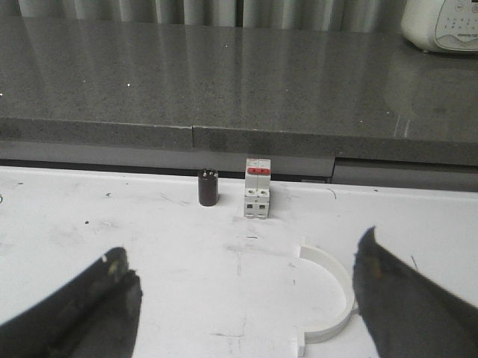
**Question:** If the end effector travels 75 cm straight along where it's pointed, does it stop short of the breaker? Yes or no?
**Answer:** No

